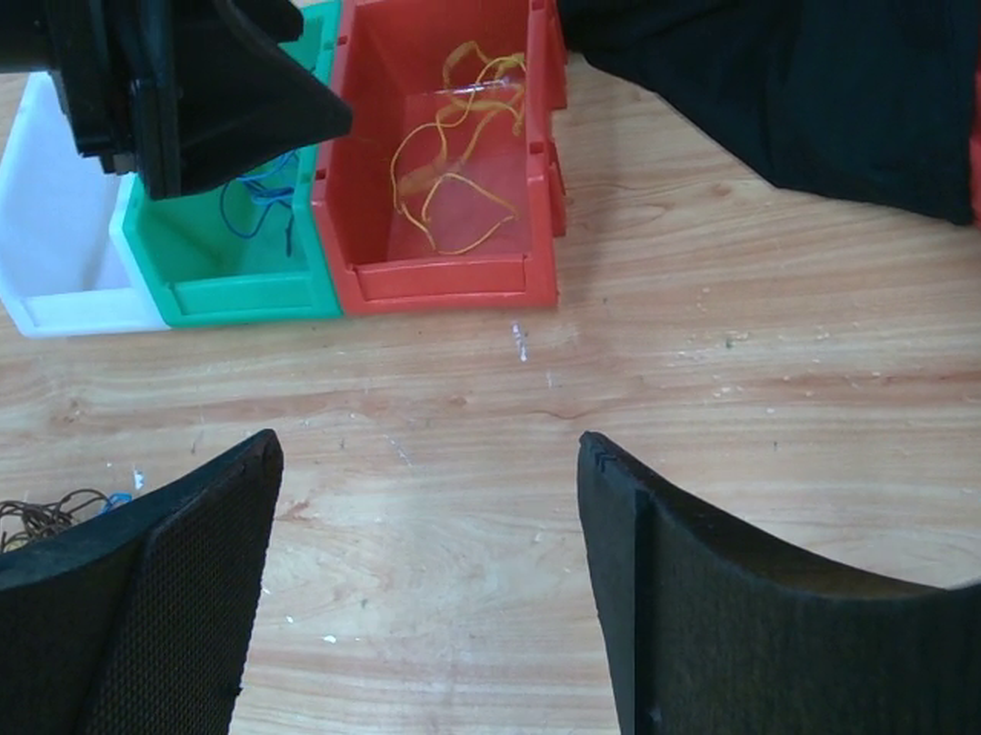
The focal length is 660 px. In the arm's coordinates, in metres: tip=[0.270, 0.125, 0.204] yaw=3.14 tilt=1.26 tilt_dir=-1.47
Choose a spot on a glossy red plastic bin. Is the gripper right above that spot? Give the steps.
Glossy red plastic bin: pixel (402, 34)
Where the gripper would land: (567, 544)
Error right in the image ≈ -0.069 m
Error up in the image ≈ 0.290 m
Image right, in the arm's axes = (cos(yaw), sin(yaw)) = (cos(3.14), sin(3.14)) = (-1.000, 0.002)
Image up, in the arm's axes = (-sin(yaw), cos(yaw)) = (-0.002, -1.000)
Move = error right × image right + error up × image up = -0.069 × (-1.000, 0.002) + 0.290 × (-0.002, -1.000) = (0.068, -0.290) m
New position = tip + move = (0.270, 0.125) + (0.068, -0.290) = (0.338, -0.165) m
Length of the move = √(0.068² + (-0.290)²) = 0.298 m
Lined up (within 0.02 m)? 0.298 ≥ 0.02, so no
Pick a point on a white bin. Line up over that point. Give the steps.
White bin: pixel (63, 274)
Where the gripper would land: (567, 544)
Error right in the image ≈ -0.339 m
Error up in the image ≈ 0.192 m
Image right, in the arm's axes = (cos(yaw), sin(yaw)) = (cos(3.14), sin(3.14)) = (-1.000, 0.002)
Image up, in the arm's axes = (-sin(yaw), cos(yaw)) = (-0.002, -1.000)
Move = error right × image right + error up × image up = -0.339 × (-1.000, 0.002) + 0.192 × (-0.002, -1.000) = (0.339, -0.193) m
New position = tip + move = (0.270, 0.125) + (0.339, -0.193) = (0.609, -0.068) m
Length of the move = √(0.339² + (-0.193)²) = 0.390 m
Lined up before moving (within 0.02 m)? 0.390 ≥ 0.02, so no
